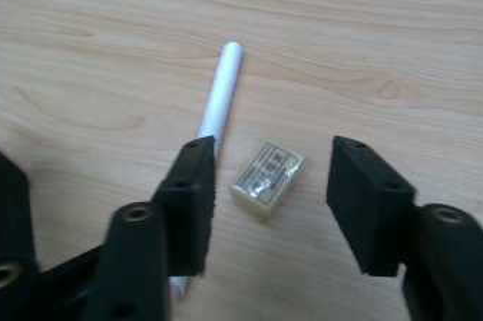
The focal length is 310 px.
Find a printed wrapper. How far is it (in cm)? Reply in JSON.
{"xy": [267, 176], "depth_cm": 14.3}
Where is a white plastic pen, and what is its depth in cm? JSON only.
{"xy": [218, 99], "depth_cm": 17.1}
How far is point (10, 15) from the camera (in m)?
0.245
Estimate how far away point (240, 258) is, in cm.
13.8
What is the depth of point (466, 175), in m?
0.148
